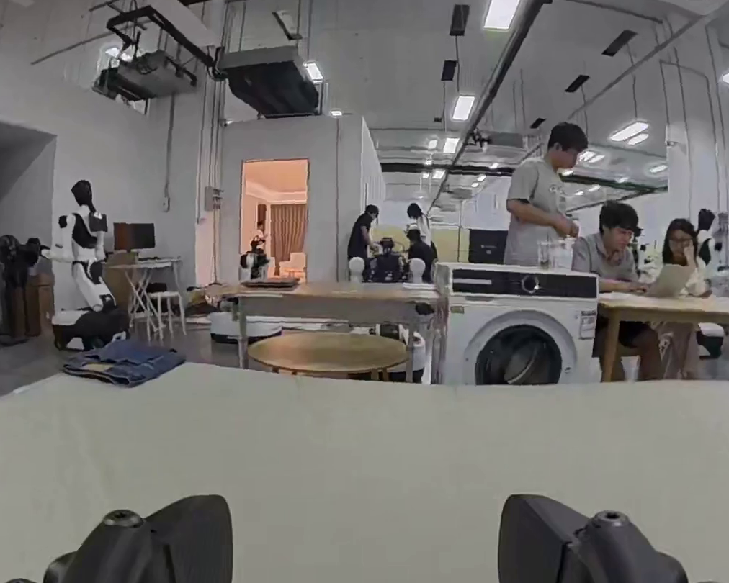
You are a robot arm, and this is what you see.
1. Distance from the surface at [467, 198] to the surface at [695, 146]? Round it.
4.57 metres
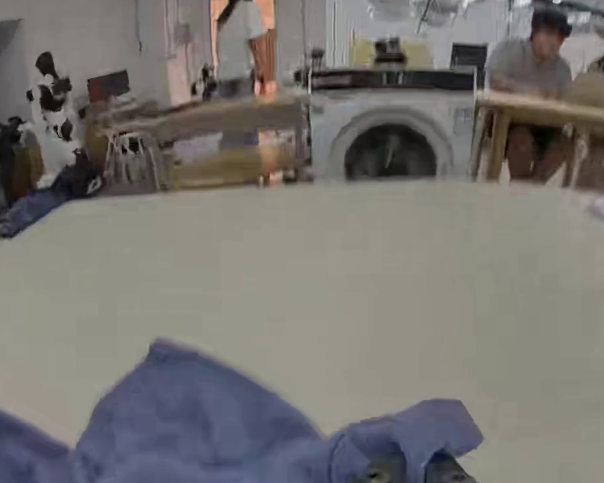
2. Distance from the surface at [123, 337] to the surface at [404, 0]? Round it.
8.17 metres
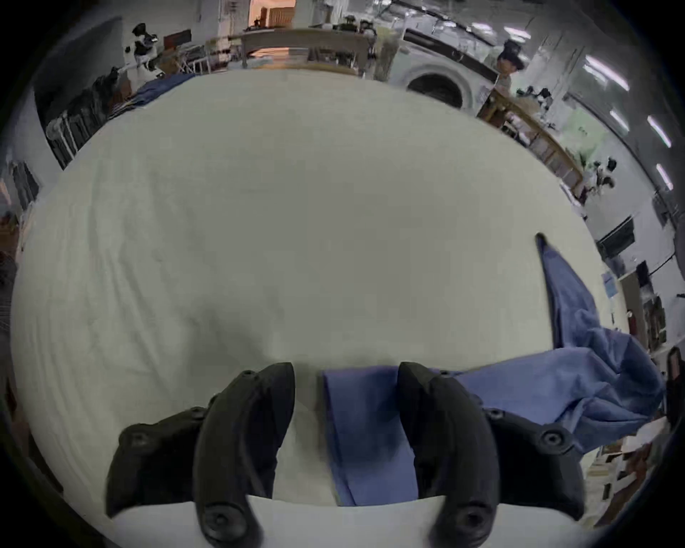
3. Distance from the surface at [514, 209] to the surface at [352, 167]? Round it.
0.28 metres
